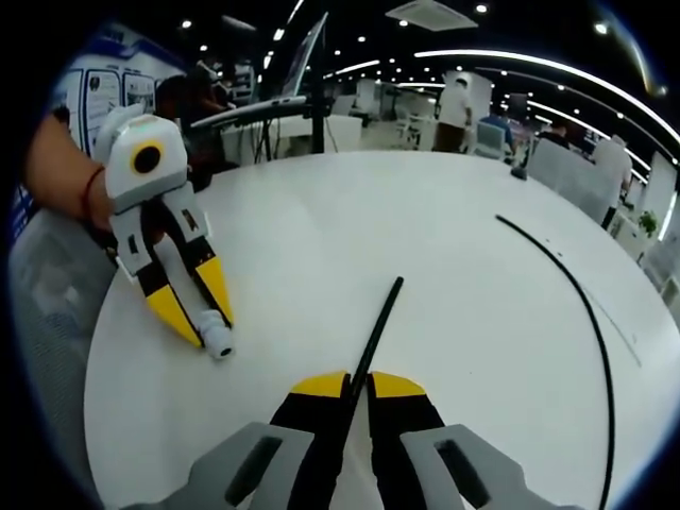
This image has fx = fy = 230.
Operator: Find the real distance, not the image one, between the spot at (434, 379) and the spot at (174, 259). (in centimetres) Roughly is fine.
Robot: Looks like 27 cm.
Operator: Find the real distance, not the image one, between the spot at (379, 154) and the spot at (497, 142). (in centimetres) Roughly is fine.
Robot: Looks like 262 cm.
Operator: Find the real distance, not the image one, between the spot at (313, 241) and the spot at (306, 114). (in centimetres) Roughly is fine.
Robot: Looks like 51 cm.
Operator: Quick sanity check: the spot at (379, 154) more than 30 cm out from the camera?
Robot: yes
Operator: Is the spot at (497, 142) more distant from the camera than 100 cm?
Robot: yes
